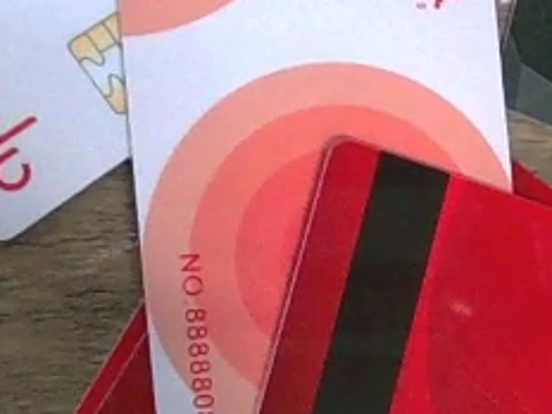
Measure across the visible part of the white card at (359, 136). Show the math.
True span ≈ 5.4 cm
Edges: (134, 158), (506, 123)
Span in the image = sqrt((506 - 134)^2 + (158 - 123)^2) = 374 px
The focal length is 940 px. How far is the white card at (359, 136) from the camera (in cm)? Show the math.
Depth = focal length * true span / span in the image = 940 * 5.4 / 374 = 13.6 cm
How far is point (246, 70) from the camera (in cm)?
12.5
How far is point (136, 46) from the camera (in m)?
0.12
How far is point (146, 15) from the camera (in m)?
0.12
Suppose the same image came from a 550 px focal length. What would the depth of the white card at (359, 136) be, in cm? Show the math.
Depth = focal length * true span / span in the image = 550 * 5.4 / 374 = 7.9 cm
